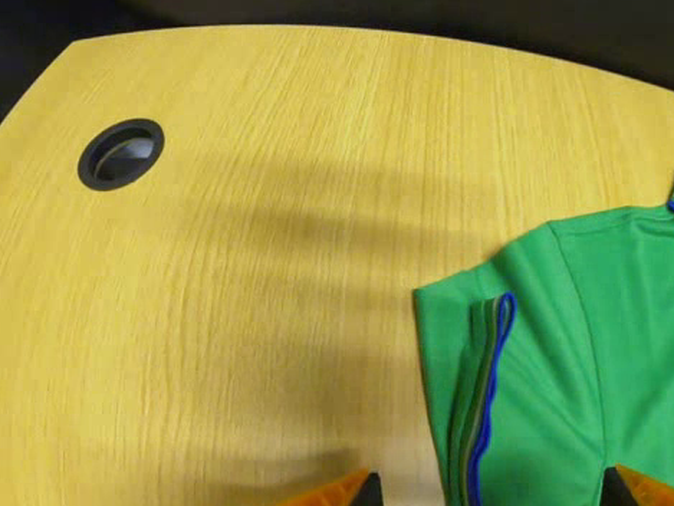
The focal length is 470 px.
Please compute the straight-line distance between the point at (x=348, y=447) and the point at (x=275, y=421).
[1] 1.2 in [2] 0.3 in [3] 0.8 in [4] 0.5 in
[1]
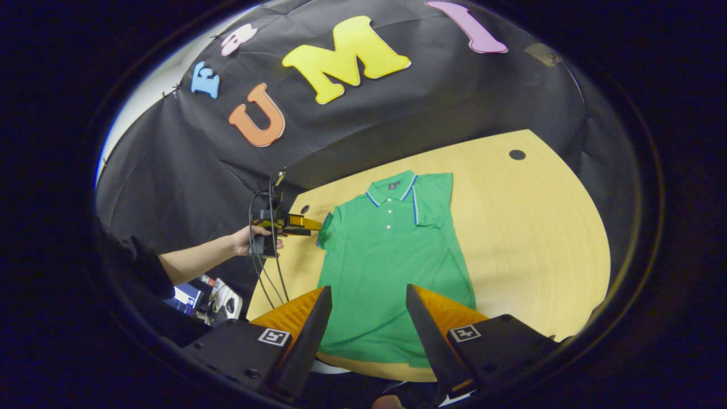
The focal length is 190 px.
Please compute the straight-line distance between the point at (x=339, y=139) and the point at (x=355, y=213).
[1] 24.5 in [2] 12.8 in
[2]
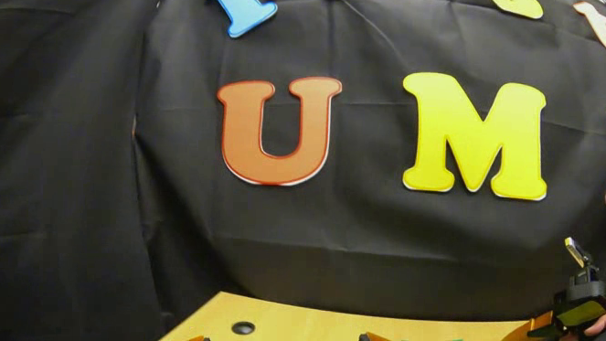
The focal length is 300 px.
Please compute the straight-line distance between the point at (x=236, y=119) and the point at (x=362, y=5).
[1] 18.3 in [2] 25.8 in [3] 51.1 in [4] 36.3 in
[1]
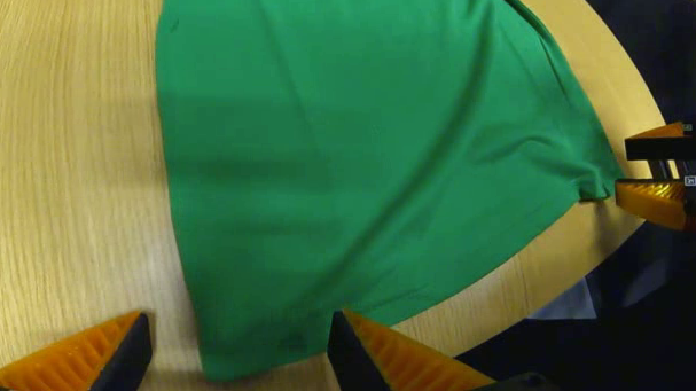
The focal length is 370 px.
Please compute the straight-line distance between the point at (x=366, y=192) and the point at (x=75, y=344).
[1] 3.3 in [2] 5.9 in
[2]
